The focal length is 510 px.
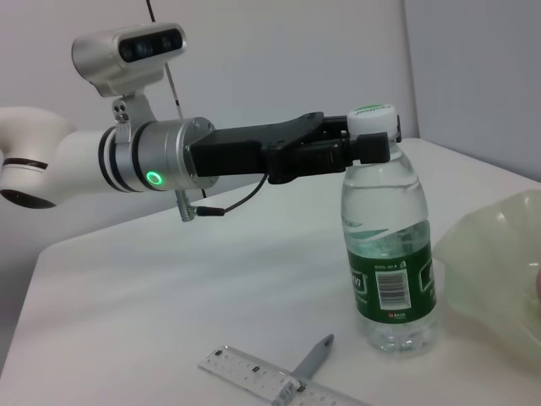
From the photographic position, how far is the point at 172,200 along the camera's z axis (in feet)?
2.584

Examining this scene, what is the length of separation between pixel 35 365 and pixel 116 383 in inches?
3.86

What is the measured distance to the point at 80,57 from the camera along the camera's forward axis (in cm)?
36.2

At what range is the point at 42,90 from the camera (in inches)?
26.83

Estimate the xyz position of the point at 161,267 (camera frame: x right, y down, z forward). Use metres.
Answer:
(-0.132, 0.073, 0.593)

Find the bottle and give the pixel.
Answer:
(390, 255)

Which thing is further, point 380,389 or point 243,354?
point 243,354

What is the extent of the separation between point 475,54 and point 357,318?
39.4 cm

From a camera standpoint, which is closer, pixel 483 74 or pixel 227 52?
pixel 483 74

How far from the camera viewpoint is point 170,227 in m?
0.696

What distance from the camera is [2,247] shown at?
0.725 metres

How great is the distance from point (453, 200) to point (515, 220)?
0.499ft

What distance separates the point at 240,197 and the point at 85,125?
0.772 ft

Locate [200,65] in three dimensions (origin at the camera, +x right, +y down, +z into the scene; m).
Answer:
(-0.108, -0.199, 0.738)

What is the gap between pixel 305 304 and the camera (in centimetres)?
46.3

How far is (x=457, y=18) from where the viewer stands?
65.1 centimetres

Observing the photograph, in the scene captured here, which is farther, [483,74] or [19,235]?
[19,235]

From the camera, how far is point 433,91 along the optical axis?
0.751 metres
